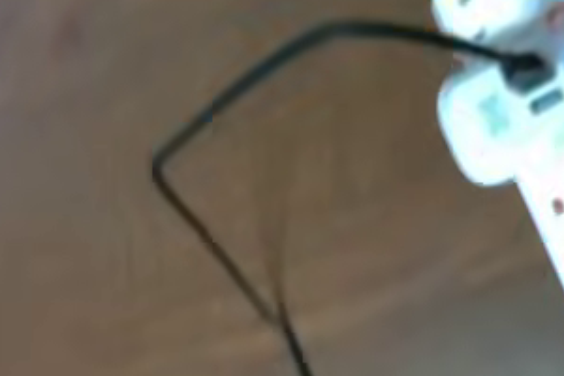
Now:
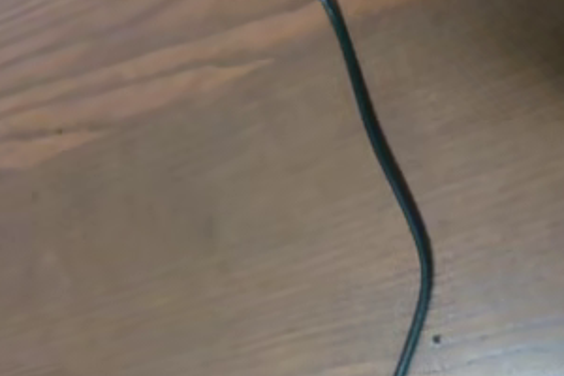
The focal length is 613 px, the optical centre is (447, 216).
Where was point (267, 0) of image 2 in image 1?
[236, 320]
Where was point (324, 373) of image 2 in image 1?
out of view
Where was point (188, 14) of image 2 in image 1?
[174, 326]
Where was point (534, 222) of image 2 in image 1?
out of view
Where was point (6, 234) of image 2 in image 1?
out of view
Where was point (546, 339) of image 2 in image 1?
out of view
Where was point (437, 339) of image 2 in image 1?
out of view
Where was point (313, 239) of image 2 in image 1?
out of view
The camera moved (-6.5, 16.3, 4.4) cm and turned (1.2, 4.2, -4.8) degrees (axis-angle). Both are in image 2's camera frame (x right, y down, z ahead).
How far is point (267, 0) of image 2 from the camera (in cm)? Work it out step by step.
Same point in image 1: (236, 320)
Lens distortion: small
Without the rotation = (236, 320) rotated by (-1.2, -4.2, 4.8) degrees = (175, 316)
Parallax in y = 316 - 0 = 316 px
Pixels from centre = 316 - 216 = 100 px
Depth = (focal length · move down - pixels from centre · move ahead) / parallax = (613 · 16.3 - 100 · 4.4) / 316 = (9991.9 - 440) / 316 = 9551.9 / 316 = 30.2 cm
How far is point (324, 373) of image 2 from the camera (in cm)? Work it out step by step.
Same point in image 1: out of view, so can't triangulate
Estimated depth ≈ 28.7 cm
